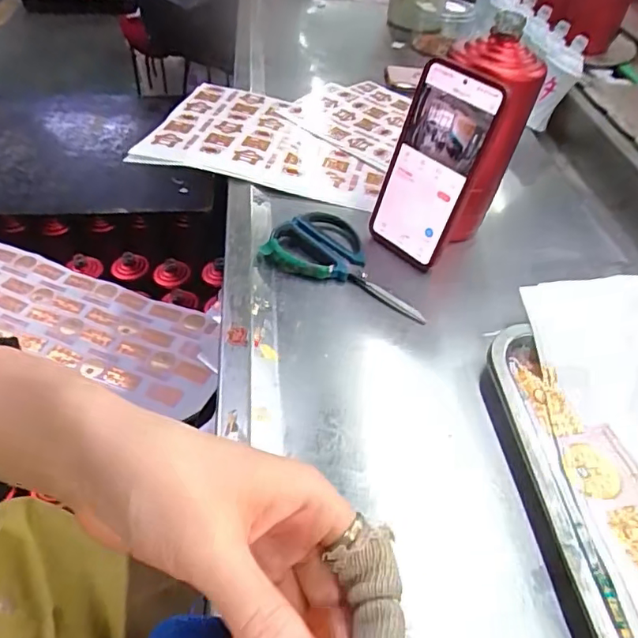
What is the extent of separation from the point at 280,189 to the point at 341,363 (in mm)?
242

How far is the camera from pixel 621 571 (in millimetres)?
322

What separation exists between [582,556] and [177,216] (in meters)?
1.107

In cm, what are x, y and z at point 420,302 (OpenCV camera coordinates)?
(9.3, -1.6, 48.8)

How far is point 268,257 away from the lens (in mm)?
490

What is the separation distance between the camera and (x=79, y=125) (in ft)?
4.575

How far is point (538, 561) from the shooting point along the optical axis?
325 millimetres

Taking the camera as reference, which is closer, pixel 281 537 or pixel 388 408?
pixel 281 537

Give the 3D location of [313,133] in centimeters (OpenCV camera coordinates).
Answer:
(-0.8, -23.8, 68.2)

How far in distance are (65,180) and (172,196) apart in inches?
10.27

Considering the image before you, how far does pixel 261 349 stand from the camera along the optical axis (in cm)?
41.6

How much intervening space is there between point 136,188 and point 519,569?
1176 millimetres

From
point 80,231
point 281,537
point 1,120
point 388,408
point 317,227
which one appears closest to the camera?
point 281,537

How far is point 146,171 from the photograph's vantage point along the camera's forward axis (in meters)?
1.259

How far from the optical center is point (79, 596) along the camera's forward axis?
397 millimetres

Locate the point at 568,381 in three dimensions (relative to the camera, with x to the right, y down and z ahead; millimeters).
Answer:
(193, 49, 411)

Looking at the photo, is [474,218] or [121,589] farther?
[474,218]

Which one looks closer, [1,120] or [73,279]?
[73,279]

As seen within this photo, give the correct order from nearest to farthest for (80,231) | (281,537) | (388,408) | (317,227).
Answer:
1. (281,537)
2. (388,408)
3. (317,227)
4. (80,231)

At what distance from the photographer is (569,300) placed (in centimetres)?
46.0

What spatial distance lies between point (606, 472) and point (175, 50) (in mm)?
1712

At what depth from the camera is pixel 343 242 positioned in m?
0.514

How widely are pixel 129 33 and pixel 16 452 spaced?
5.370 ft
